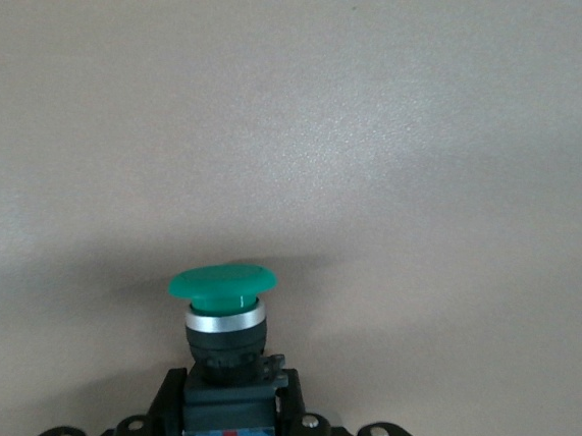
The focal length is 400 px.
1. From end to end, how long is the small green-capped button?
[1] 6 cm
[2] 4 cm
[2]
